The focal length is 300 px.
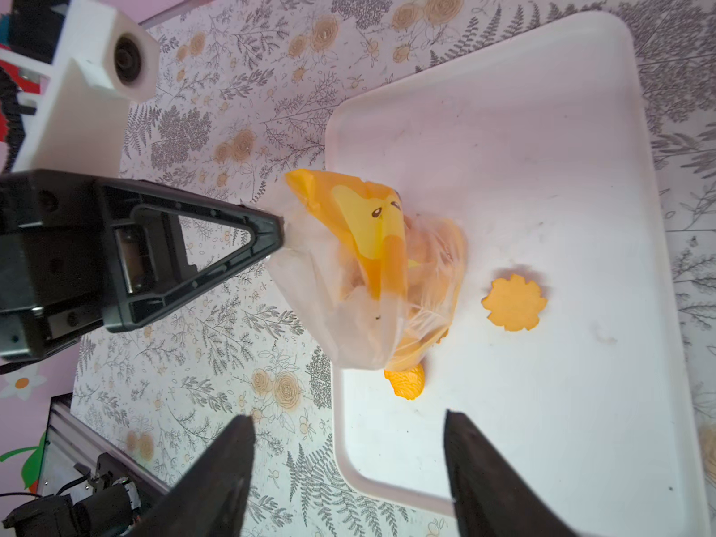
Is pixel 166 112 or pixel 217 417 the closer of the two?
pixel 217 417

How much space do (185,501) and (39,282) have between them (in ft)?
0.407

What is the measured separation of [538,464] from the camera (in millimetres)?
245

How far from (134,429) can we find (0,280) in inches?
18.65

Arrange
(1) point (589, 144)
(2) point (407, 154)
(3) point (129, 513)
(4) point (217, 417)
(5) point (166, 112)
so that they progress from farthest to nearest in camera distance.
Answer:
(5) point (166, 112)
(3) point (129, 513)
(4) point (217, 417)
(2) point (407, 154)
(1) point (589, 144)

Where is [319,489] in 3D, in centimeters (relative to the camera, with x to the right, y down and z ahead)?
(-4.2, 22.2, 32.8)

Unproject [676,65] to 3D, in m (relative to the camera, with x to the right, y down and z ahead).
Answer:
(0.238, -0.142, 0.230)

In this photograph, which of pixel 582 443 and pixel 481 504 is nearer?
pixel 481 504

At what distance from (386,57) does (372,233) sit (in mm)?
272

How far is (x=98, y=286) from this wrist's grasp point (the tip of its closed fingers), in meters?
0.141

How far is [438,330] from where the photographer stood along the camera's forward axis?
26.6 centimetres

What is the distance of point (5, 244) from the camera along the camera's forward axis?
0.393ft

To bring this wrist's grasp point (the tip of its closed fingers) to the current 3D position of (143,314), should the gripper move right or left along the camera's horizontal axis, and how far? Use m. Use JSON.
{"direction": "left", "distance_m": 0.107}

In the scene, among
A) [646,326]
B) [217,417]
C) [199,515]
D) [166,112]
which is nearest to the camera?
[199,515]

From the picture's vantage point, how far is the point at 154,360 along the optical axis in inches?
18.40

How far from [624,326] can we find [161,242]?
0.315 meters

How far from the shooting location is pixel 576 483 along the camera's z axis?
23.5 centimetres

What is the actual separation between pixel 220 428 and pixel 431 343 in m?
0.310

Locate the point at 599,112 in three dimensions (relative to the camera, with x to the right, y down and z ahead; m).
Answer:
(0.194, -0.118, 0.246)

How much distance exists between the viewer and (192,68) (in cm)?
48.7

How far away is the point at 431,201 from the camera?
0.299 m

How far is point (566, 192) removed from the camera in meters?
0.253

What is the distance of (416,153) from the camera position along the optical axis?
310 mm

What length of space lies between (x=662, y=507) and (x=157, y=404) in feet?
1.873

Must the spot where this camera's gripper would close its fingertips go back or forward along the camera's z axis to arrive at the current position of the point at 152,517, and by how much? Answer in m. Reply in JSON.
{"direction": "back", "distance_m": 0.037}

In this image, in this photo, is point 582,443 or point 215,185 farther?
point 215,185

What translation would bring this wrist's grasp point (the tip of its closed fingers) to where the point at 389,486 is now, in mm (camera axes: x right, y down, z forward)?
(33, 147, 200)
